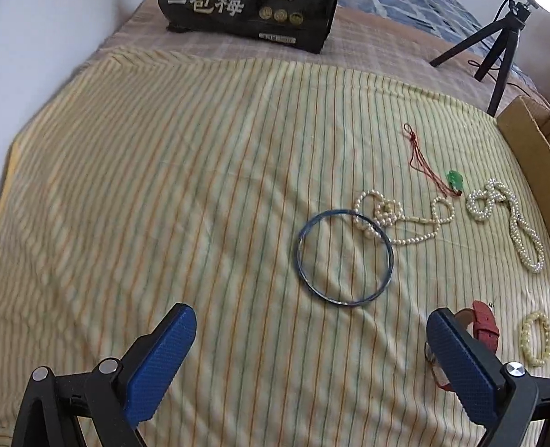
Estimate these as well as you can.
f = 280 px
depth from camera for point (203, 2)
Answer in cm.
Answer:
26.7 centimeters
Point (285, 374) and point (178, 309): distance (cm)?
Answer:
9.1 centimeters
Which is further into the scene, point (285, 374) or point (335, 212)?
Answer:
Point (335, 212)
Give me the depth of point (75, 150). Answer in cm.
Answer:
20.4 centimeters
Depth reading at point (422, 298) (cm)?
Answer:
18.4 centimeters
